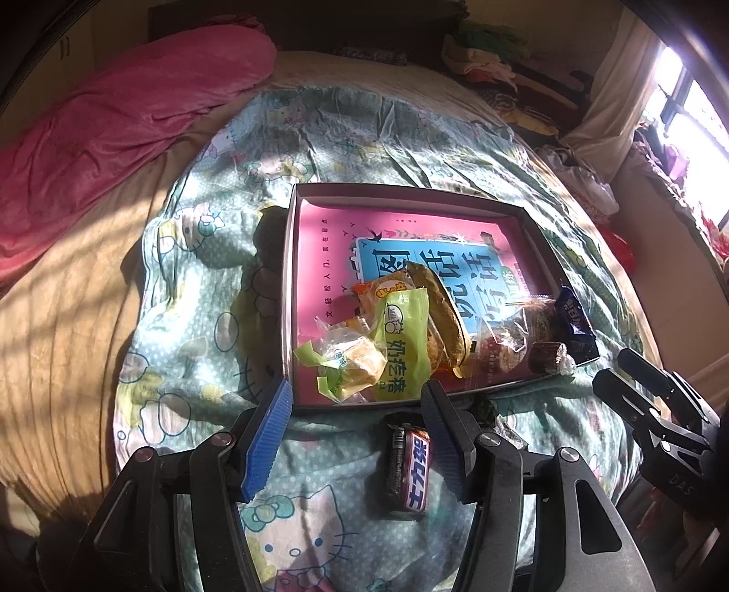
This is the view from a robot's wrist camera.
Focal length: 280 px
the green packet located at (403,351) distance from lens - 7 in
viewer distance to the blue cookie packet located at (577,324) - 8 in
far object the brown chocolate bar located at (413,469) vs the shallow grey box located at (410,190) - the shallow grey box
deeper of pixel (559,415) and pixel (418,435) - pixel (559,415)
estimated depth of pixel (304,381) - 8 in
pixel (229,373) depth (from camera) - 7 in
